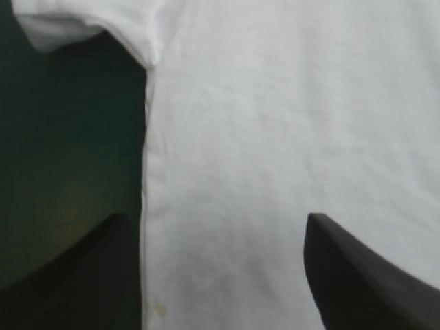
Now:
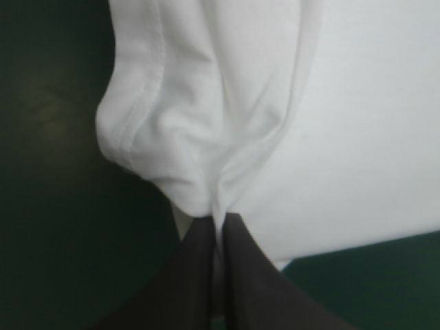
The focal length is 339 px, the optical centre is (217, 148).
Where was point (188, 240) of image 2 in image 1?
on the gripper
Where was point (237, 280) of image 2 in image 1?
on the gripper
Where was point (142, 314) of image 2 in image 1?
on the gripper
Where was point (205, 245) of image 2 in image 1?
on the gripper
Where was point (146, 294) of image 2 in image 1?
on the gripper
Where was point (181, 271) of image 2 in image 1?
on the gripper
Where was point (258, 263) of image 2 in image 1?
on the gripper
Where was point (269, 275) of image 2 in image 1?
on the gripper
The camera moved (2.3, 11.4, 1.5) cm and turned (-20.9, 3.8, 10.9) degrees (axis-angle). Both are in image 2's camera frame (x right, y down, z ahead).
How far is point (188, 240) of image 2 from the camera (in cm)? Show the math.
In image 1: it moves with the camera, so can't triangulate
Depth ≈ 9.5 cm
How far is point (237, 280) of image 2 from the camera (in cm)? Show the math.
In image 1: it moves with the camera, so can't triangulate
Depth ≈ 7.7 cm
